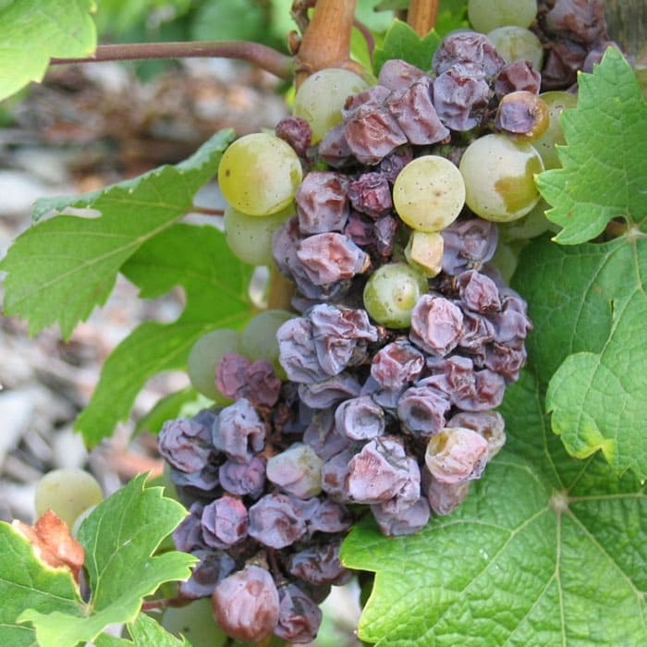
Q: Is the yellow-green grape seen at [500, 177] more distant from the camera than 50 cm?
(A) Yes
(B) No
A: (B) No
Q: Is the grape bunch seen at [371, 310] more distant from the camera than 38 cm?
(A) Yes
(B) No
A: (B) No
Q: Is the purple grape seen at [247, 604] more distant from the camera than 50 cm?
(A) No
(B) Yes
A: (A) No
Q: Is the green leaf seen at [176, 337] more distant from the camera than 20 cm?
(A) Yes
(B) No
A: (A) Yes
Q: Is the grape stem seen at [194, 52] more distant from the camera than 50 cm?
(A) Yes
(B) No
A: (B) No
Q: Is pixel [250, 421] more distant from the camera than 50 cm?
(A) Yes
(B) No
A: (B) No
